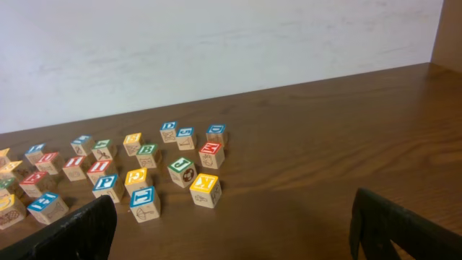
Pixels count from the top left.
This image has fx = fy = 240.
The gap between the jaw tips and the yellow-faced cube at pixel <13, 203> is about forty centimetres.
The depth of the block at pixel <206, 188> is thirty centimetres.
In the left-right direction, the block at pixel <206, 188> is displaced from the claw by three centimetres to the left.
